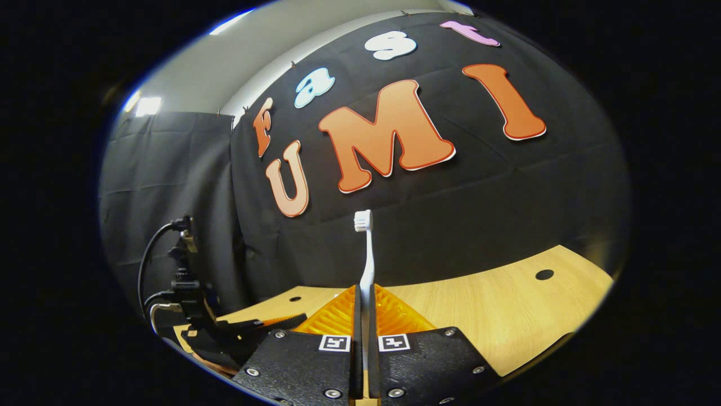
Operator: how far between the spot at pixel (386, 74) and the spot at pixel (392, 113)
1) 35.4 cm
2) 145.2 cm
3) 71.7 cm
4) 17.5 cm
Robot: 4) 17.5 cm
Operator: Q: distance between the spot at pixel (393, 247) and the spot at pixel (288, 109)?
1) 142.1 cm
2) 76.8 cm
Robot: 2) 76.8 cm
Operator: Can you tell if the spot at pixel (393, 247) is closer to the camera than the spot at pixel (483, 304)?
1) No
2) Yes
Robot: 1) No
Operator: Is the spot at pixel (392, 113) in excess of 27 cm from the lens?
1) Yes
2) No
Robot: 1) Yes
